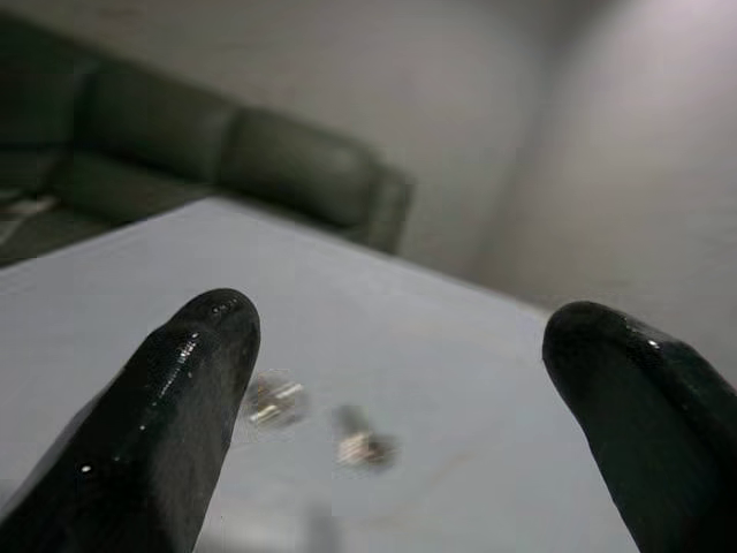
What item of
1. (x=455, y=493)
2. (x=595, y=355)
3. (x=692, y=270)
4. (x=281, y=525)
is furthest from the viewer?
(x=692, y=270)

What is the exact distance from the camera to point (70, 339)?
0.29 meters

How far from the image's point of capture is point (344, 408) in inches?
12.95

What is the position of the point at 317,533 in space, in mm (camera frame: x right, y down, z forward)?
(-28, 121, 216)

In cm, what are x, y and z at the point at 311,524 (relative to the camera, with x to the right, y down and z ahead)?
(-3.1, 11.8, 21.9)

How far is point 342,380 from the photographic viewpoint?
366 millimetres

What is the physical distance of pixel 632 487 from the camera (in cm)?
7.6

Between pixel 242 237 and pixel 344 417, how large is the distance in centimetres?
45.3

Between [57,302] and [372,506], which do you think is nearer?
[372,506]

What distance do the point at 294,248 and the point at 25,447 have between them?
572 mm

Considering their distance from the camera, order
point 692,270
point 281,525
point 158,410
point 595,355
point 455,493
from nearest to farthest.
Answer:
point 158,410
point 595,355
point 281,525
point 455,493
point 692,270

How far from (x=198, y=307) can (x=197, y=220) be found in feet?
2.16

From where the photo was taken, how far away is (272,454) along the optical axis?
10.04 inches

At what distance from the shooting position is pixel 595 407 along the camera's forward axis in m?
0.09

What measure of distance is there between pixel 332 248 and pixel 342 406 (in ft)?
1.71

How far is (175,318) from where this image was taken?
8.2cm

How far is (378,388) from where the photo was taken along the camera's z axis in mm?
376

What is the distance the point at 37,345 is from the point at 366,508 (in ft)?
0.69

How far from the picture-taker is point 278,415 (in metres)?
0.29

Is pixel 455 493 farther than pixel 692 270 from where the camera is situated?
No

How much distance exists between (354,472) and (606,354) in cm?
21.9

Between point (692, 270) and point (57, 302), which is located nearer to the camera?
point (57, 302)

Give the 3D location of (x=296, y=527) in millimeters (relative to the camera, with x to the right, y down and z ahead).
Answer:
(-37, 117, 215)
